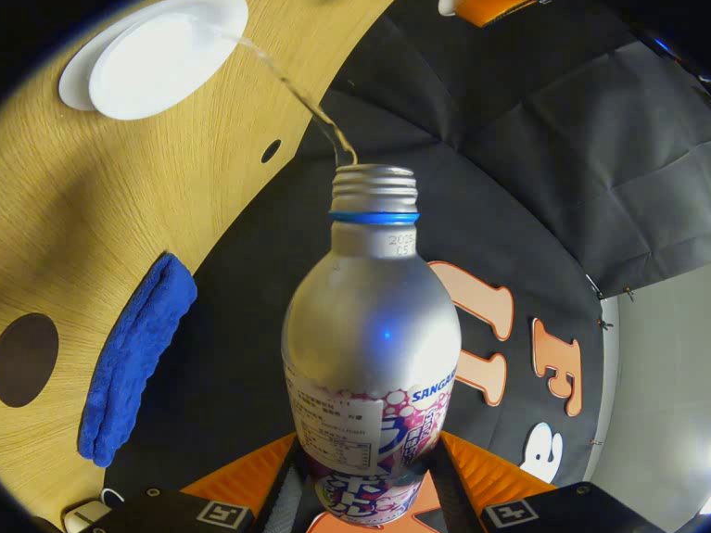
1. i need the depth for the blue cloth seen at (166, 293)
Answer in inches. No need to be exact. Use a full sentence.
In this image, the depth of the blue cloth seen at (166, 293) is roughly 12in.
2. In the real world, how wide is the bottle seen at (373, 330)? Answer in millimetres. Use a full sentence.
The bottle seen at (373, 330) measures 52mm across.
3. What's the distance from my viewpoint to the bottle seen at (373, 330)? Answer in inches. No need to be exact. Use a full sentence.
Relative to the camera, the bottle seen at (373, 330) sits at a depth of 3in.
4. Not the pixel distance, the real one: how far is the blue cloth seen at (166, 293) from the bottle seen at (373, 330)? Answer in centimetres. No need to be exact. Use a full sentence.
The straight-line distance between the blue cloth seen at (166, 293) and the bottle seen at (373, 330) is 33cm.
